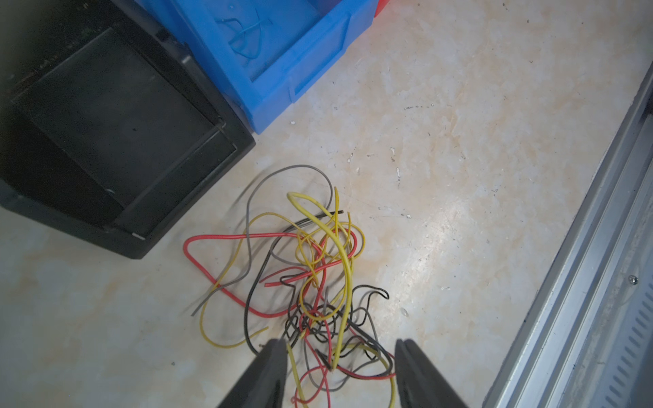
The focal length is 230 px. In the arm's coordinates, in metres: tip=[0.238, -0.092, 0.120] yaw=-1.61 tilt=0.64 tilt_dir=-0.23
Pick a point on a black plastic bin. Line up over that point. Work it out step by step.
Black plastic bin: at (123, 135)
Spot straight below the gripper: (318, 298)
Offset right in the image ≈ -0.163 m
Offset up in the image ≈ 0.129 m
Image right, in the arm's axes = (cos(yaw), sin(yaw)) = (cos(-1.61), sin(-1.61)) = (-0.039, -0.999)
Image up, in the arm's axes = (-sin(yaw), cos(yaw)) = (0.999, -0.039)
Move = offset right × image right + offset up × image up = -0.163 × (-0.039, -0.999) + 0.129 × (0.999, -0.039) = (0.135, 0.158) m
Goal = tip + move = (0.238, -0.092) + (0.135, 0.158) = (0.373, 0.066) m
Distance to move = √(0.135² + 0.158²) = 0.208 m
Lined up before the move (within 0.02 m)? 0.208 ≥ 0.02, so no
